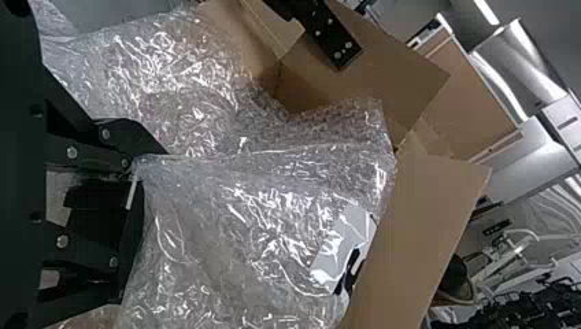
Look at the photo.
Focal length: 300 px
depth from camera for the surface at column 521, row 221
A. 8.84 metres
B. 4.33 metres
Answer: B.
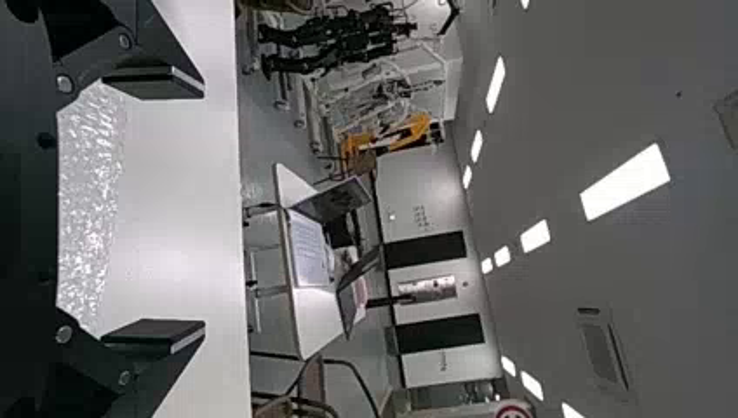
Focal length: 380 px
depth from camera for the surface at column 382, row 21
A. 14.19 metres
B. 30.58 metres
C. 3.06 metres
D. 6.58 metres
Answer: C.
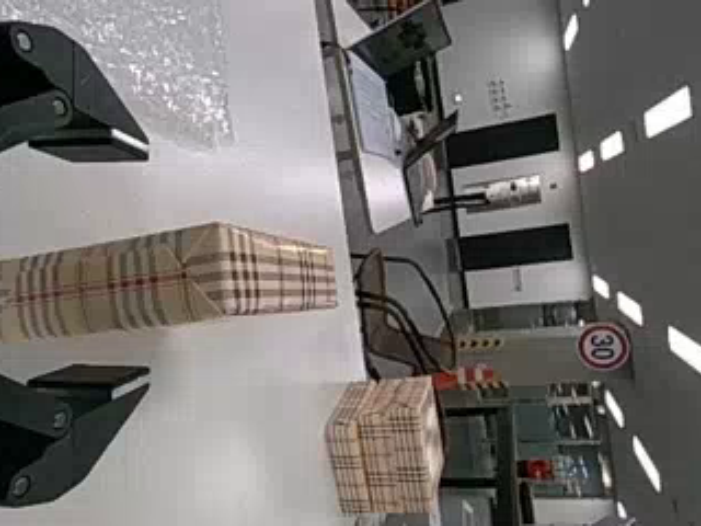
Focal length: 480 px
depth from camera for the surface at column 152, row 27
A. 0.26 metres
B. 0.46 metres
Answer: A.
